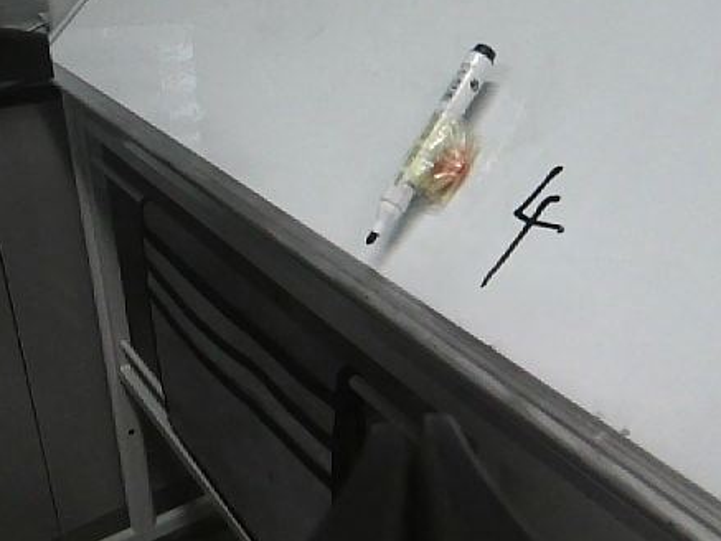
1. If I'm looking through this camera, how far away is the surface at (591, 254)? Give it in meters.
Roughly 0.370 meters.
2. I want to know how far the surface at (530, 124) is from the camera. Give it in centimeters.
The depth is 43.2 centimeters.
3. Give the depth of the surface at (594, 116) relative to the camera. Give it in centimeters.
Maybe 40.7 centimeters.
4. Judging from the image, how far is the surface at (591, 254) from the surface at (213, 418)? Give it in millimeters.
About 593 millimeters apart.
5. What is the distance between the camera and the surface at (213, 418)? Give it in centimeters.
It's roughly 87.6 centimeters from the lens.
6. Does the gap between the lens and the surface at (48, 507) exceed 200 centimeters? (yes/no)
No
